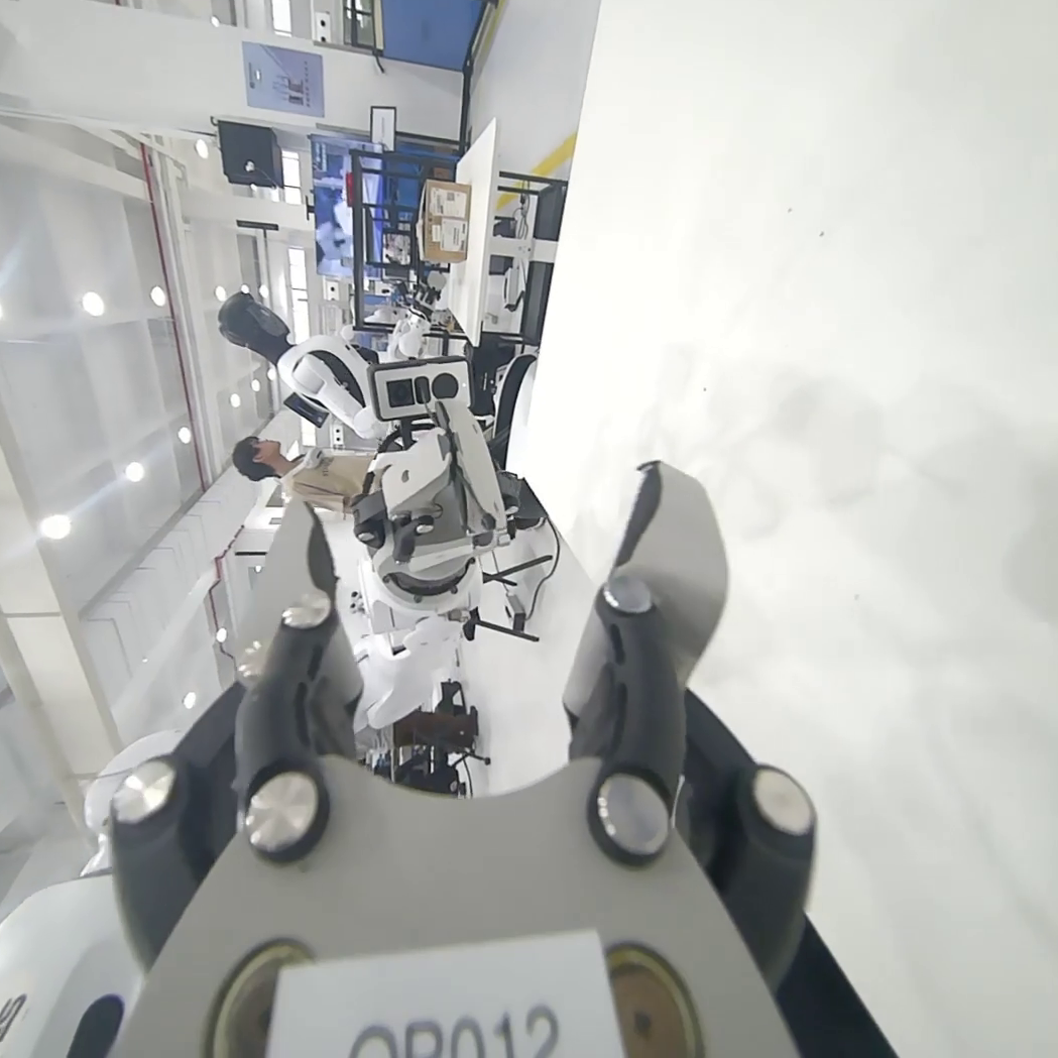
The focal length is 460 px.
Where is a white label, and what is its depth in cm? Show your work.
Position in the image: (536, 996)
Edge pixels: (275, 994), (610, 994)
Apparent size = 610 - 275 = 335 px
Real size ~ 3.3 cm
Distance from the camera = focal length * real size / apparent size = 460 * 3.3 / 335 = 4.5 cm
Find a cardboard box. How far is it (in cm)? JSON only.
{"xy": [447, 202], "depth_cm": 153.8}
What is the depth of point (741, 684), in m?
0.24
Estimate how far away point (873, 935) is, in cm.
17.2
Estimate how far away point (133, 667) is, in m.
5.03
